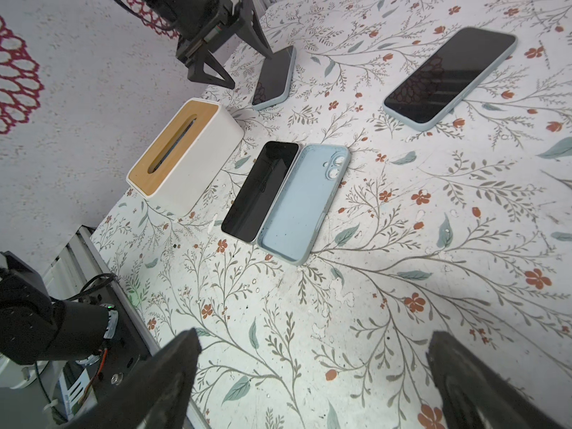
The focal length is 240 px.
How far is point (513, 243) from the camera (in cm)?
19.5
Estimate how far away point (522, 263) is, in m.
0.188
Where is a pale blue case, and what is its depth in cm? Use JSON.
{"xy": [290, 228], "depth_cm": 29.3}
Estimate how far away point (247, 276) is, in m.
0.290
